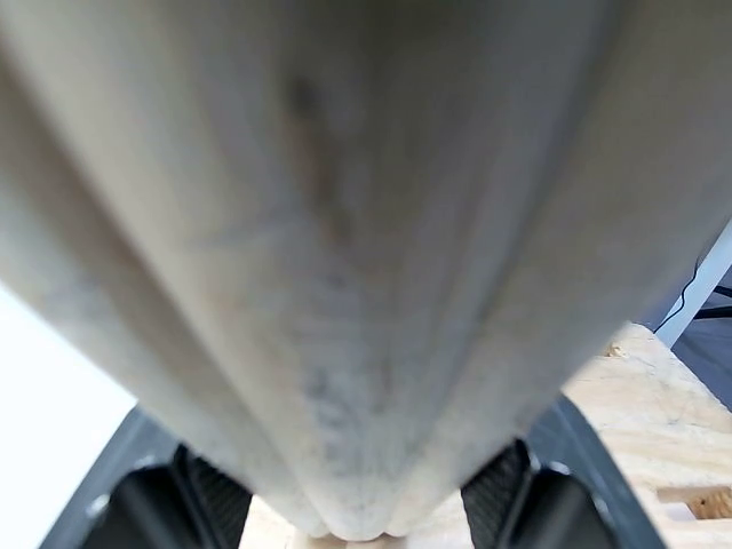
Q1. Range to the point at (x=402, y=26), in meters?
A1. The depth is 0.026 m.

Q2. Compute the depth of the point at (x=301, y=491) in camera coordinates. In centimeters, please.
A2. The camera is 6.6 cm from the point at (x=301, y=491).

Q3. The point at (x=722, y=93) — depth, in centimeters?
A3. Close to 2.8 cm.

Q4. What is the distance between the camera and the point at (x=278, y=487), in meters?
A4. Looks like 0.066 m.

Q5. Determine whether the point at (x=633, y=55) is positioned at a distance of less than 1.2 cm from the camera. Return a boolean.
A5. false

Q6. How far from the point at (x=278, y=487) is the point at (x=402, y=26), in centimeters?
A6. Somewhere around 7.2 cm.

